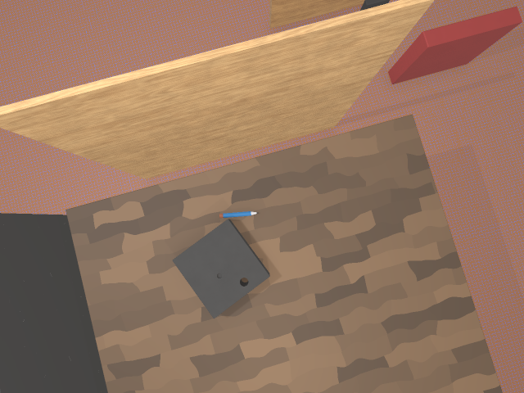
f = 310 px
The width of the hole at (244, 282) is 25 millimetres.
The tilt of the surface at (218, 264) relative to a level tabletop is 0°.
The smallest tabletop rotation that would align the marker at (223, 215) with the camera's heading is 84°.
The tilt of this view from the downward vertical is 4°.
